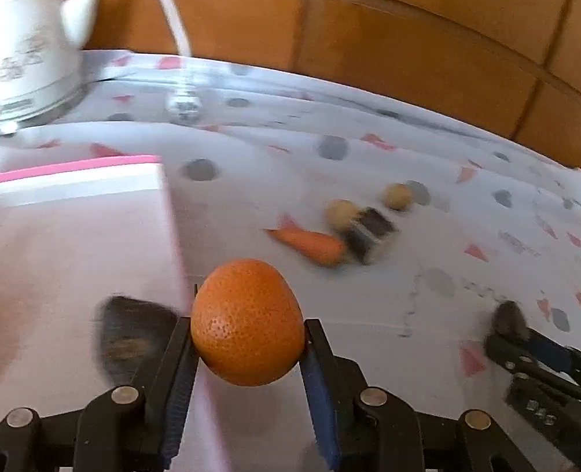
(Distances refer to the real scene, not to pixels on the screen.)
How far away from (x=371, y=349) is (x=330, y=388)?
130 mm

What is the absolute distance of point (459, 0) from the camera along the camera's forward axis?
1.195 ft

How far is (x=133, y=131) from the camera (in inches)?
11.42

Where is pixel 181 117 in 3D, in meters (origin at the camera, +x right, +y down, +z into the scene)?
(-0.112, -0.125, 0.344)

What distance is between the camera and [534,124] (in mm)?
485

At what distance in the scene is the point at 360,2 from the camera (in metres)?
0.38

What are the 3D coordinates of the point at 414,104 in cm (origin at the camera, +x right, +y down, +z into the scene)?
(18.7, -19.1, 47.7)

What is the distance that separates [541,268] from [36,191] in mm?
484

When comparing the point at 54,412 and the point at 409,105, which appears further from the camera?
the point at 409,105

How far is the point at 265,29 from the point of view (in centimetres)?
40.4

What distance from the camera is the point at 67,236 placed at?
20.6 centimetres

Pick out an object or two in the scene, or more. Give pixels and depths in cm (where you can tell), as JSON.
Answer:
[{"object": "pink-edged tray", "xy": [164, 213]}, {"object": "white kettle", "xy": [13, 62], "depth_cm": 24.0}]

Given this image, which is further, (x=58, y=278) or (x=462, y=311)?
(x=462, y=311)

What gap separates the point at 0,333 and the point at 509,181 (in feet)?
1.67

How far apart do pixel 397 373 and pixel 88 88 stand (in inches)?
17.81

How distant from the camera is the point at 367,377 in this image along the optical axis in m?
0.19

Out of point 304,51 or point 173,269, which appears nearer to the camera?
point 173,269

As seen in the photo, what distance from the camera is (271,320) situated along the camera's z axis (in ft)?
0.34
